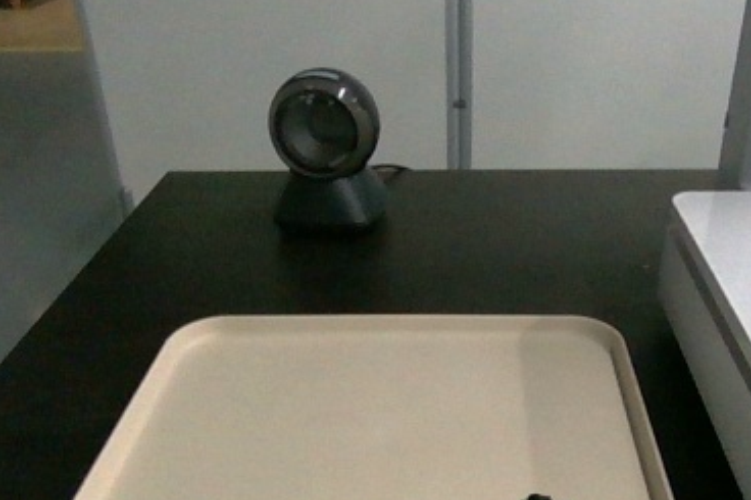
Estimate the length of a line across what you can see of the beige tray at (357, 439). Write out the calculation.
Physical span ≈ 30.2 cm
Opposite edges: (109, 439), (654, 439)
Apparent span = 654 - 109 = 545 px
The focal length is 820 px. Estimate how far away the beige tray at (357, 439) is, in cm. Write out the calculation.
Depth = focal length · physical span / apparent span = 820 · 30.2 / 545 = 45.4 cm
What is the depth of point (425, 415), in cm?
49.0
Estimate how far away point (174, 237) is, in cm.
70.1
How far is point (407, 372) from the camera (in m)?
0.53
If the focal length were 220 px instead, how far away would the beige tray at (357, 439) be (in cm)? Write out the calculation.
Depth = focal length · physical span / apparent span = 220 · 30.2 / 545 = 12.2 cm
